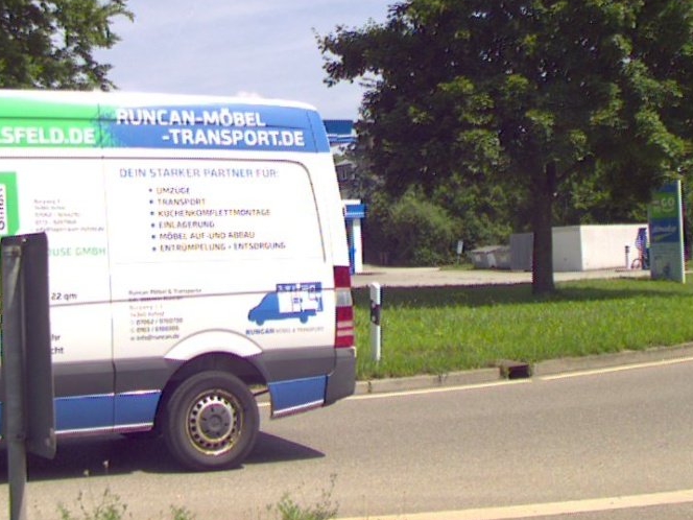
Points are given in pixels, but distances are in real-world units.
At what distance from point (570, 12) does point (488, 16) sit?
184 cm

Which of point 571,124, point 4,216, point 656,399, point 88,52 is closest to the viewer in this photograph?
point 4,216

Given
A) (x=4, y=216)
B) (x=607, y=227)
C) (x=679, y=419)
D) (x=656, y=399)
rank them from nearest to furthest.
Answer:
(x=4, y=216) < (x=679, y=419) < (x=656, y=399) < (x=607, y=227)

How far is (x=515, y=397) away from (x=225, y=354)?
4.61 metres

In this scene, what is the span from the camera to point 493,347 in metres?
14.9

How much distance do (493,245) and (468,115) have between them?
4214 cm

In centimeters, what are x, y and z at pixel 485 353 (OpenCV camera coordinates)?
(170, 112, 1344)

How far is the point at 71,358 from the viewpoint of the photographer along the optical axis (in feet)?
22.1

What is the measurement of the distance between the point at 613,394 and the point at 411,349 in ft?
11.4

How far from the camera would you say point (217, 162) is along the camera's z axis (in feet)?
24.2

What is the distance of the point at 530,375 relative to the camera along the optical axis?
1333 cm

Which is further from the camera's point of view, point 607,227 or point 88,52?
point 607,227

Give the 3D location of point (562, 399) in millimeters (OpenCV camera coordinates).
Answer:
(2152, 1358, 11020)

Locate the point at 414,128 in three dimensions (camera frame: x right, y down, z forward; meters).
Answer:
(1.56, -2.99, 24.94)

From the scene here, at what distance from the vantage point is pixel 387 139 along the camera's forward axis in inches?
1031

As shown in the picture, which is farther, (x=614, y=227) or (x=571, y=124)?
(x=614, y=227)

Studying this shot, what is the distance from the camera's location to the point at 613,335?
14868 millimetres

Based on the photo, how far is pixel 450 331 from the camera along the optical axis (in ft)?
52.2

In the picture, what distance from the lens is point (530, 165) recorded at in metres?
27.1

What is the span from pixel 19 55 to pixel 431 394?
44.6ft

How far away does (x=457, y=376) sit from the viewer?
12591 mm

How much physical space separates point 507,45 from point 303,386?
18717mm
